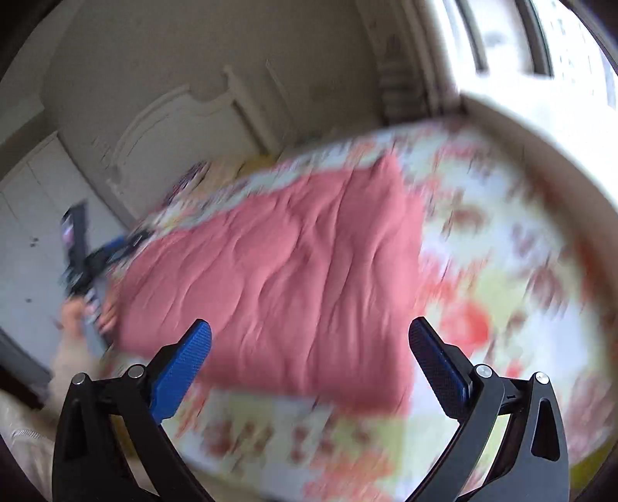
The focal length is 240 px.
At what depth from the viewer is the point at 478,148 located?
29.1cm

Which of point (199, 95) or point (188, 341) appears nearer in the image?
point (188, 341)

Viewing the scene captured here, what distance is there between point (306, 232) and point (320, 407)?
171mm

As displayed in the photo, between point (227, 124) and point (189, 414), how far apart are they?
4.188 feet

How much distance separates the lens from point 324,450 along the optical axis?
0.14 meters

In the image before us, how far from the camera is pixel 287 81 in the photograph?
2.990ft

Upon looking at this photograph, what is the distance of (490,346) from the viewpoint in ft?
0.45

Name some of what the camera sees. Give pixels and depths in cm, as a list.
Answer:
- floral sheet [502,270]: 17.0 cm

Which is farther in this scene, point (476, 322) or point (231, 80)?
point (231, 80)

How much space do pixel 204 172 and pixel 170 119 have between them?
448 mm

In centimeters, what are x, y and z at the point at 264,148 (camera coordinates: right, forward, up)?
(-24.2, 116.5, 56.8)

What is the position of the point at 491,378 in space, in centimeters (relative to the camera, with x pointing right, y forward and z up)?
(6.2, 5.6, -4.2)

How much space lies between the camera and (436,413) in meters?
0.13

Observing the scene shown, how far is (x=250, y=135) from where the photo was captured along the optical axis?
1121 mm

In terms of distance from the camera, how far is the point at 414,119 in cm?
66.9

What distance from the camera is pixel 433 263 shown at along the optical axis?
213 mm

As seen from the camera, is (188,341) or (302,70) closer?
(188,341)
